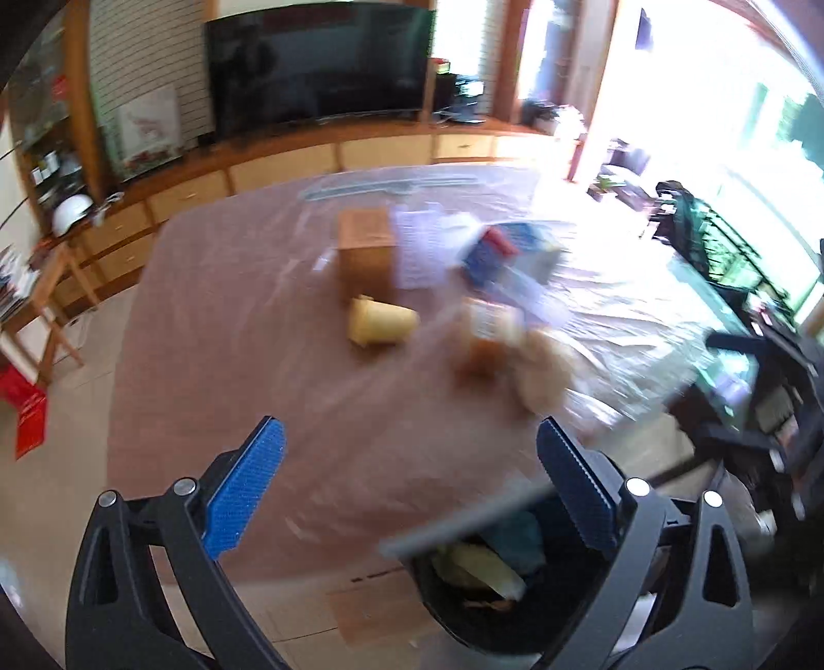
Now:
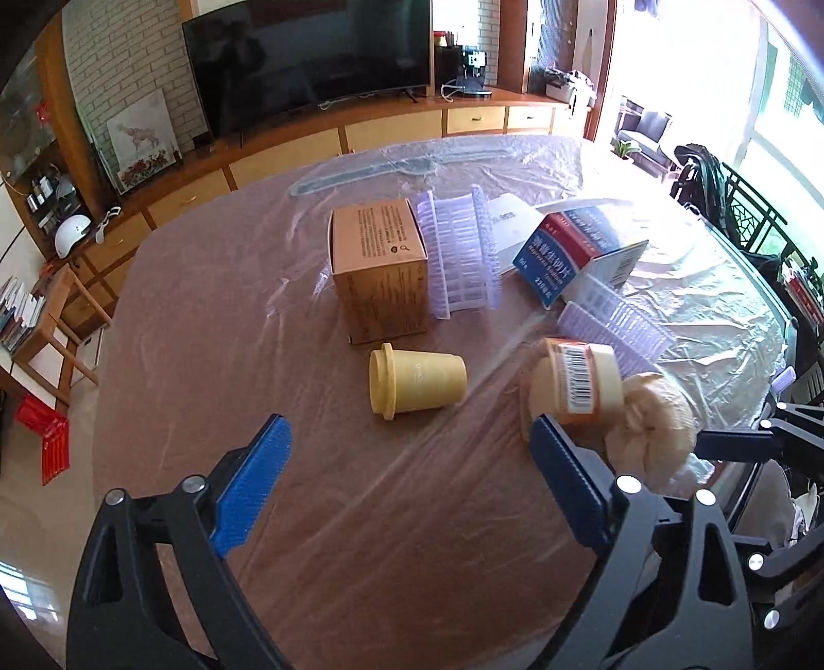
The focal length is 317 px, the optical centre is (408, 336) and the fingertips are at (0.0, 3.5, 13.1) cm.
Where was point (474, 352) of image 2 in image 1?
[426, 311]
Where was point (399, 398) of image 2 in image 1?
[371, 329]
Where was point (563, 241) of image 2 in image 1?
[493, 243]
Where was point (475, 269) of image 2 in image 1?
[432, 260]
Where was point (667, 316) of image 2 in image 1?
[588, 307]
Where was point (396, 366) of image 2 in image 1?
[371, 309]
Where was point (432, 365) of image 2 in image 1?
[395, 312]
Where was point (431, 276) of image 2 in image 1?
[401, 261]
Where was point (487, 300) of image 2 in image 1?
[439, 281]
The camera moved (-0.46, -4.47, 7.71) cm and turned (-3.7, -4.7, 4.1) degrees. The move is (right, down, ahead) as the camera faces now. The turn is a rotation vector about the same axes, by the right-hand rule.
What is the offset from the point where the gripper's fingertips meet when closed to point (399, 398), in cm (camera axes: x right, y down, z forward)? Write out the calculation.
Match in image 1: (371, 329)
Lens distortion: small
Corrected for the turn = (371, 329) rotated by (3.7, 4.7, -4.1) degrees = (396, 310)
Shift in y = 310 - 398 = -88 px
Pixels from centre = 310 - 336 = -26 px
Depth = (focal length * move down - pixels from centre * move ahead) / shift = (317 * (-4.47) - (-26) * 7.71) / (-88) = (-1416.99 - (-200.46)) / (-88) = -1216.53 / (-88) = 13.8 cm
Right of the camera = (x - centre x) * depth / focal length = (399 - 408) * 13.8 / 317 = -0.4 cm
Down from the camera = (y - centre y) * depth / focal length = (398 - 336) * 13.8 / 317 = 2.7 cm
From the fingertips = (right, down, depth) - fingertips = (-0.4, 2.7, 13.8) - (0.0, 3.5, 13.1) = (-0.4, -0.8, 0.7) cm
Between the fingers? maybe
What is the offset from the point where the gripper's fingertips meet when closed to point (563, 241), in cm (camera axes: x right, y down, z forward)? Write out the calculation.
Match in image 1: (493, 243)
Lens distortion: too large to triangulate
Estimated depth ≈ 17.4 cm
Right of the camera ≈ 9.6 cm
Down from the camera ≈ -5.9 cm
From the fingertips = (right, down, depth) - fingertips = (9.6, -5.9, 17.4) - (0.0, 3.5, 13.1) = (9.6, -9.4, 4.3) cm
Between the fingers? no
